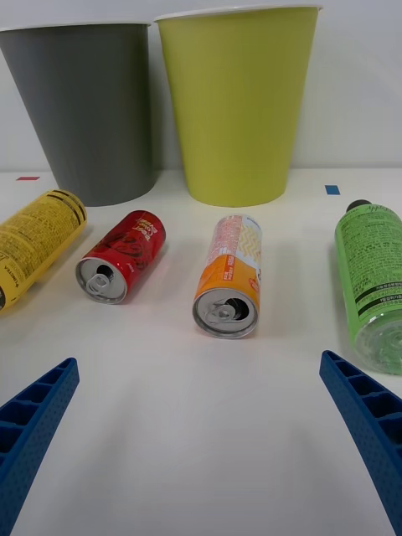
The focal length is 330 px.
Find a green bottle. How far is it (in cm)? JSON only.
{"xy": [373, 284], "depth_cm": 22.8}
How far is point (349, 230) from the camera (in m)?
0.298
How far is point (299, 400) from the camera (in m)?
0.221
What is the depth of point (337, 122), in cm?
54.2
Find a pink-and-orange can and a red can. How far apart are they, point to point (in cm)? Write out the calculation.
Pink-and-orange can: at (230, 277), depth ~ 25.4 cm
Red can: at (124, 255), depth ~ 30.5 cm
Difference across the image ~ 9.6 cm
Depth difference = 30.5 - 25.4 = 5.1 cm
Straight-line distance = sqrt(difference across the image**2 + depth difference**2) = sqrt(9.6**2 + 5.1**2) = 10.9 cm
